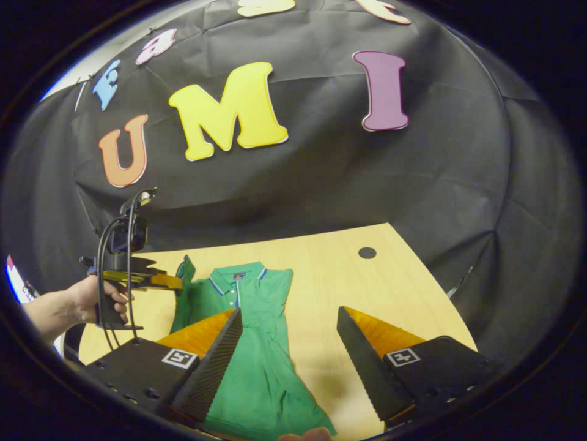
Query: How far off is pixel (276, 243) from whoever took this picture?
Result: Approximately 64.5 cm.
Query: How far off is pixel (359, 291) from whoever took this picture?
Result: Approximately 42.0 cm.
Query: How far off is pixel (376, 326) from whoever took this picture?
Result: Approximately 10.1 cm.
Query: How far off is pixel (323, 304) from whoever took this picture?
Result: Approximately 40.2 cm.
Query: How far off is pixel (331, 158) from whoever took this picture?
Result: Approximately 53.5 cm.
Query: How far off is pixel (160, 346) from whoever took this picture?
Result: Approximately 6.0 cm.
